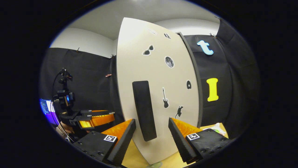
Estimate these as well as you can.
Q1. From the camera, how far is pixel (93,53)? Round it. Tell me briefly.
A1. From the lens, pixel (93,53) is about 40 inches away.

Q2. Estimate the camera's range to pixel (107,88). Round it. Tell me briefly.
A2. Pixel (107,88) has a depth from the camera of 47 inches.

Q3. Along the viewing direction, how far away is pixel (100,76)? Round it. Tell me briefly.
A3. The z-distance from the camera to pixel (100,76) is 44 inches.

